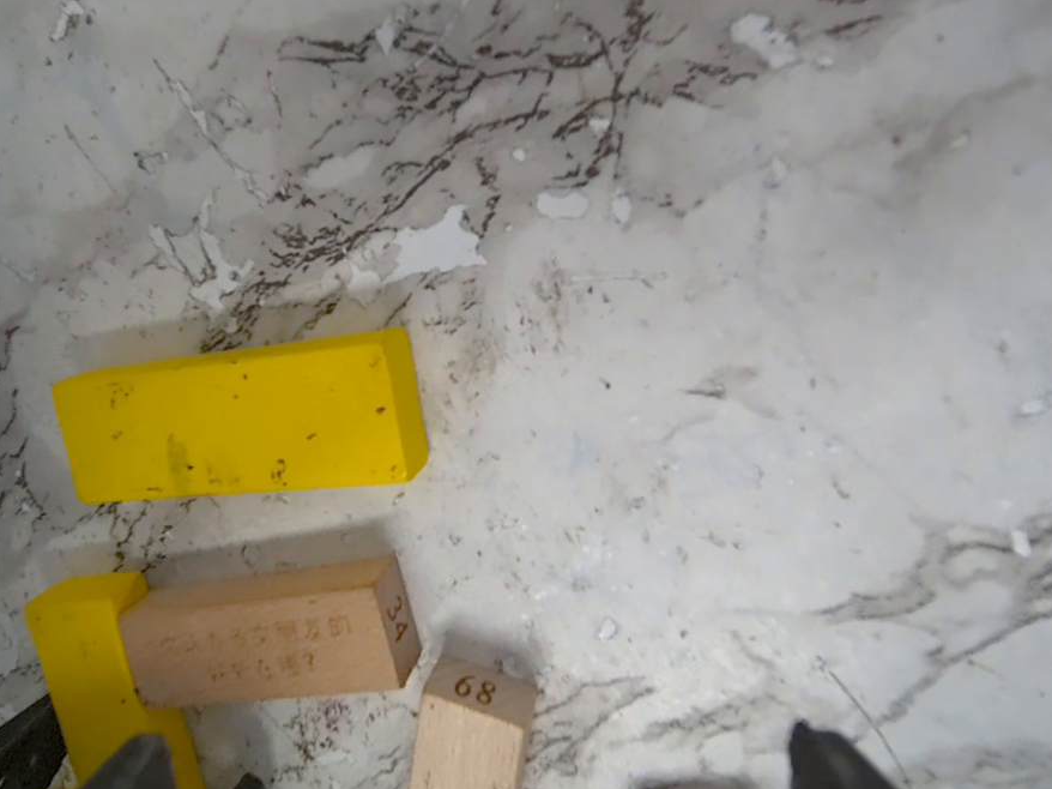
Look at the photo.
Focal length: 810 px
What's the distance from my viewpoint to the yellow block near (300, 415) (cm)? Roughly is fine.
18cm

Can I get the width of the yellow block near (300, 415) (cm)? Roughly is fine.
3cm

